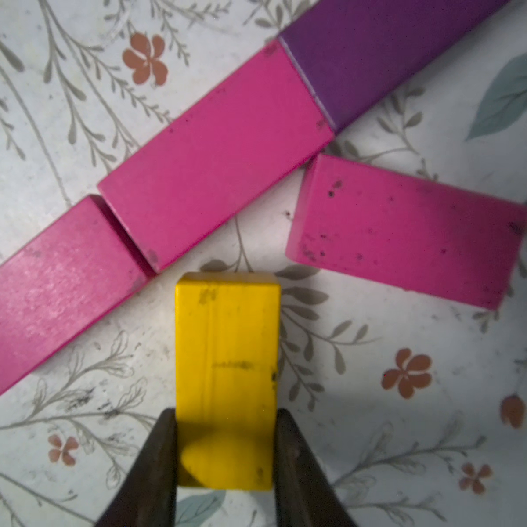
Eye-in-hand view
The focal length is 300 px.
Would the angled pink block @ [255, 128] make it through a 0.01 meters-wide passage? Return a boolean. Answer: false
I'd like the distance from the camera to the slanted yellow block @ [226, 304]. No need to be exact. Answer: The slanted yellow block @ [226, 304] sits about 0.08 meters away.
